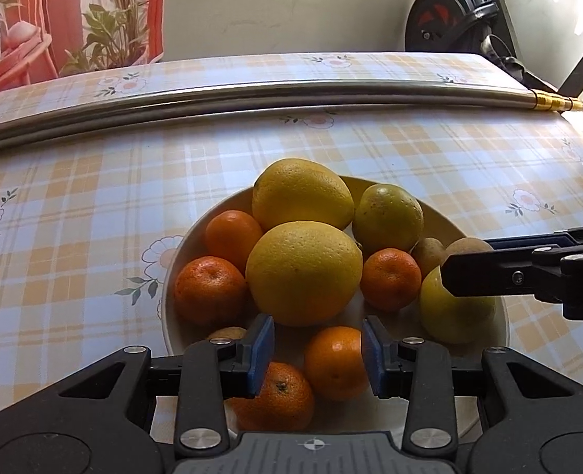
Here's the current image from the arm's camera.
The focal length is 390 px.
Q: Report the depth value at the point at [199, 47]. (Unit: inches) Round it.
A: It's 51 in away.
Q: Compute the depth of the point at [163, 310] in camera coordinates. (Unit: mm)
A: It's roughly 189 mm from the lens.
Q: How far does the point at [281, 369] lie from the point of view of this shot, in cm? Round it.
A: Its depth is about 17 cm.
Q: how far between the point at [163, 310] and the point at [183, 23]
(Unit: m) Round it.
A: Looks like 1.33 m.
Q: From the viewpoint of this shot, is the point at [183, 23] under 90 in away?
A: yes
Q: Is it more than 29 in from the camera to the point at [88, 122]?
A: no
